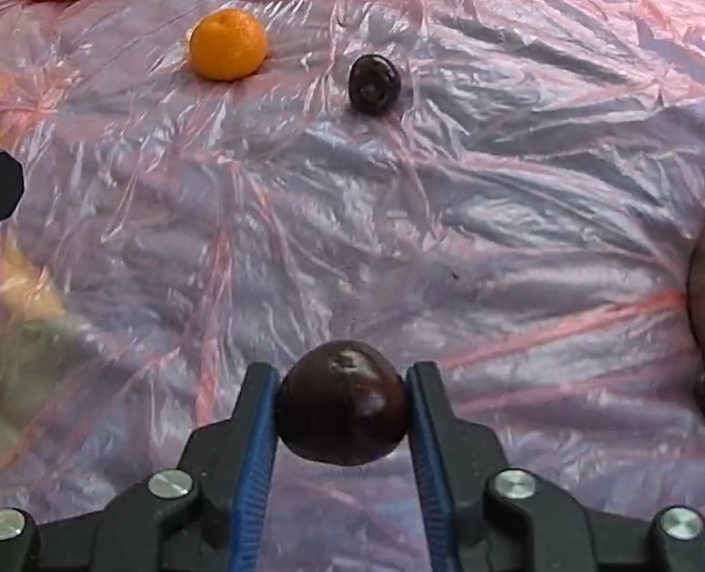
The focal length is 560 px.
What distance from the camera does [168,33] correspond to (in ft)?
1.045

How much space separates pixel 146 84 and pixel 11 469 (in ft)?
0.725

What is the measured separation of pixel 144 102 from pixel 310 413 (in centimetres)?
23.7

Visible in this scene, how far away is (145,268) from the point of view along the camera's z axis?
215 mm

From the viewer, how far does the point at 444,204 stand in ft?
0.758

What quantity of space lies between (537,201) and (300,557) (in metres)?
0.169

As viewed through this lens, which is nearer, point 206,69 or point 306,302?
point 306,302

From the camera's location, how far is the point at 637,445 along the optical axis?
0.162 m

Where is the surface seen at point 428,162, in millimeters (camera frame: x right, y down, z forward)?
(34, -55, 245)

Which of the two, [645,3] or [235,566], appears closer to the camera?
[235,566]

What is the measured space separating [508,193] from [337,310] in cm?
9.2

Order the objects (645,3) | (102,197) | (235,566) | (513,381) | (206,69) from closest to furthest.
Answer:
(235,566) < (513,381) < (102,197) < (206,69) < (645,3)

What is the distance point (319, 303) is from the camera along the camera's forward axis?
208mm

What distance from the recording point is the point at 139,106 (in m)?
0.277

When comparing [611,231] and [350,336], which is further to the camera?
[611,231]

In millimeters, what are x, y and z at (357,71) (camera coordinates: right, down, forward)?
(3, -104, 259)

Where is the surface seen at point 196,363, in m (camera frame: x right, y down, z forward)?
(-0.055, 0.028, 0.190)

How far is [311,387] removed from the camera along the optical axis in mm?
108

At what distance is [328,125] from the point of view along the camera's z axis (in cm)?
26.0

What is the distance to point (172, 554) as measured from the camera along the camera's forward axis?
0.228 ft

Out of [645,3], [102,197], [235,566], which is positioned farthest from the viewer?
[645,3]

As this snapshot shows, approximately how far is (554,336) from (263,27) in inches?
10.11

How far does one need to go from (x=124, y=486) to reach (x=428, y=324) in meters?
0.117
